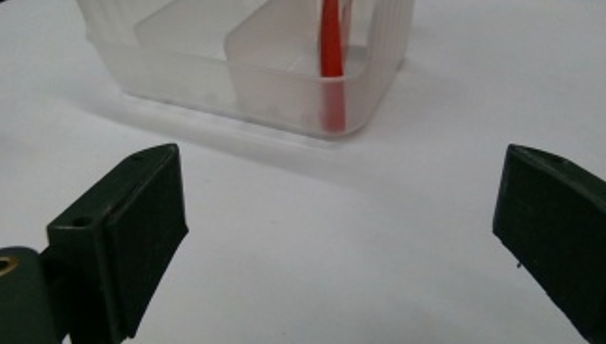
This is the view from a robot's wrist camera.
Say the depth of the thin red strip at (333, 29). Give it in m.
Looks like 0.239m.
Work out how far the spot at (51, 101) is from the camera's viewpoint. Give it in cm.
Somewhere near 33.5cm.
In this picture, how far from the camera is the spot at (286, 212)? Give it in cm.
Estimated at 22.5cm.
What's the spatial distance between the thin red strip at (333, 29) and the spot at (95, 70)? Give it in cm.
About 24.1cm apart.
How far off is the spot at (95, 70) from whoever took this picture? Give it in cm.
I'd say 36.5cm.
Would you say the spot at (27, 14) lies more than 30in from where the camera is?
nope
